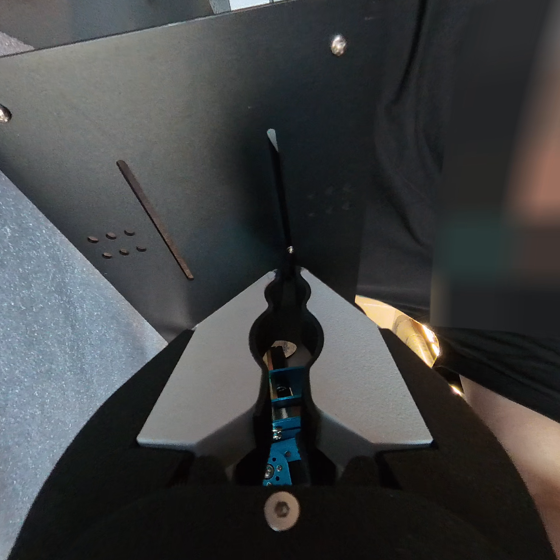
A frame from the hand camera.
(1) Which is closer: the spot at pixel 319,90, the spot at pixel 533,475? Answer in a sentence.
Solution: The nearer to the camera, of the spot at pixel 319,90 and the spot at pixel 533,475, is the spot at pixel 319,90.
(2) Which is closer: the spot at pixel 295,88, the spot at pixel 320,429? Answer in a sentence.
Solution: The nearer to the camera, of the spot at pixel 295,88 and the spot at pixel 320,429, is the spot at pixel 320,429.
(3) Which is closer: the spot at pixel 137,144, the spot at pixel 533,358? Answer in a sentence.
Solution: The nearer to the camera, of the spot at pixel 137,144 and the spot at pixel 533,358, is the spot at pixel 137,144.
(4) Give the depth of the spot at pixel 318,174 relative to the camera. Answer in a sentence.
Solution: The spot at pixel 318,174 is at a depth of 130 mm.
(5) What's the spatial distance between the spot at pixel 295,88 and the spot at pixel 533,475? Answer in a sentence.
Solution: The real-world distance between the spot at pixel 295,88 and the spot at pixel 533,475 is approximately 411 mm.
(6) For the log: distance between the spot at pixel 318,174 and the spot at pixel 533,358? Answer in a sentence.
Solution: The estimated distance from the spot at pixel 533,358 to the spot at pixel 318,174 is 367 mm.
